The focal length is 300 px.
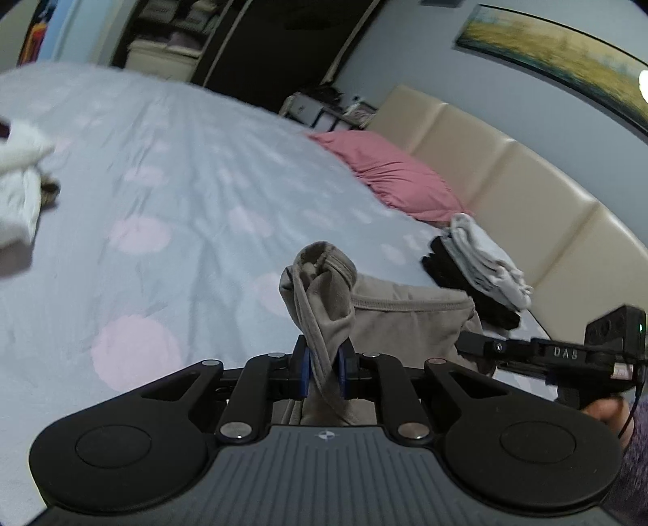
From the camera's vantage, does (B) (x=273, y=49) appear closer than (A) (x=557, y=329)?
No

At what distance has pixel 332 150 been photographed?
1.23 meters

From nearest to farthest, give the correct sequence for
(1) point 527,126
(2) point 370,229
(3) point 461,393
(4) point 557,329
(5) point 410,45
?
1. (3) point 461,393
2. (2) point 370,229
3. (4) point 557,329
4. (1) point 527,126
5. (5) point 410,45

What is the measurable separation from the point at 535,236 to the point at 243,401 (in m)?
1.22

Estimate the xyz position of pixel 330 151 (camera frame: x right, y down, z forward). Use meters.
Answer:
(0.020, -0.516, 1.237)

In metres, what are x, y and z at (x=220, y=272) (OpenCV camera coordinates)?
(-0.113, 0.002, 0.309)

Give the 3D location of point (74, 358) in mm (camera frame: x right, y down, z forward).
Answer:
(-177, 62, 150)

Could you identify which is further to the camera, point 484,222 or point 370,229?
point 484,222

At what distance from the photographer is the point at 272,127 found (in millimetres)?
1075

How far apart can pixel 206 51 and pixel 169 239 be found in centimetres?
211.0

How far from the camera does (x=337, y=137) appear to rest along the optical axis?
126.4 cm

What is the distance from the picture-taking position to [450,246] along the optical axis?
59.7 cm

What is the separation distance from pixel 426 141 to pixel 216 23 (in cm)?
169.8

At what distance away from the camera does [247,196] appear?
0.49 m

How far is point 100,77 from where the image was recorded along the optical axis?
642 millimetres

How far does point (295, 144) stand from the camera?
100.6 cm

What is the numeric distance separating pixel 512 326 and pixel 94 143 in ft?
3.02

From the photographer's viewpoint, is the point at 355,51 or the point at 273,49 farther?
the point at 355,51

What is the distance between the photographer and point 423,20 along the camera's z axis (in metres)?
1.49

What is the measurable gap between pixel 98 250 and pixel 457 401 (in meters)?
0.30

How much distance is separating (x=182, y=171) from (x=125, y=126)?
21.4 centimetres

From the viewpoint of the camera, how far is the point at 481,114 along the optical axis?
48.09 inches

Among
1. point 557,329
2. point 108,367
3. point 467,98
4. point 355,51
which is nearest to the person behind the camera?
point 108,367
